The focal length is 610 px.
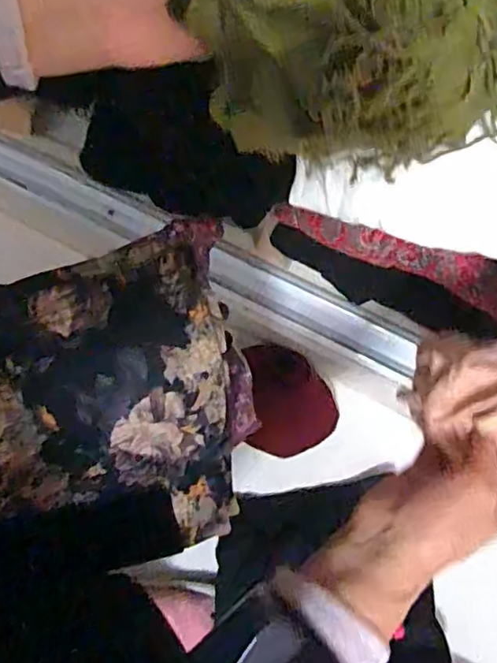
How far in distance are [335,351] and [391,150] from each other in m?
0.410

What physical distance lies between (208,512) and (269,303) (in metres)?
0.325

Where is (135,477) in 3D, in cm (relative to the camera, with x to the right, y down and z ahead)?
(-7.6, 9.5, 40.9)

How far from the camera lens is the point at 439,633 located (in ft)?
2.434

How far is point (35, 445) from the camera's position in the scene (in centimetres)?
37.8

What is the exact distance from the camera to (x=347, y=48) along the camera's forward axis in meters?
0.269

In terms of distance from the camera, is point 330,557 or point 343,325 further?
point 343,325

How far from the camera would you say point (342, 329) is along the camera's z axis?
0.704m

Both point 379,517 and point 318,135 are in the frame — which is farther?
point 379,517

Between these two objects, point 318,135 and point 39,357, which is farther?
point 39,357

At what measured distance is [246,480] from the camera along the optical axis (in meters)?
0.789

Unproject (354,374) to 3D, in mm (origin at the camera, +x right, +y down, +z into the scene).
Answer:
(138, 53, 822)

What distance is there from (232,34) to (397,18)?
0.084m

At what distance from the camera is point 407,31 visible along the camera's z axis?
265 mm

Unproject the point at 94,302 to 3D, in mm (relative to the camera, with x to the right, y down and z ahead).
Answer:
(-98, -19, 379)

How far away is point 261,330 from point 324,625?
1.454ft

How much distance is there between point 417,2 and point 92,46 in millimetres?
167

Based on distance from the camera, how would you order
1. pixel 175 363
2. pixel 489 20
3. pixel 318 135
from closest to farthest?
pixel 489 20
pixel 318 135
pixel 175 363

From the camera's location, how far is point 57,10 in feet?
0.977

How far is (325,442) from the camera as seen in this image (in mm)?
805

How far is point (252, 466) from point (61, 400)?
45.6 centimetres

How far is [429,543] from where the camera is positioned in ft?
1.107

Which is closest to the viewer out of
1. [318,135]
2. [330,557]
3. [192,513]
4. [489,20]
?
[489,20]
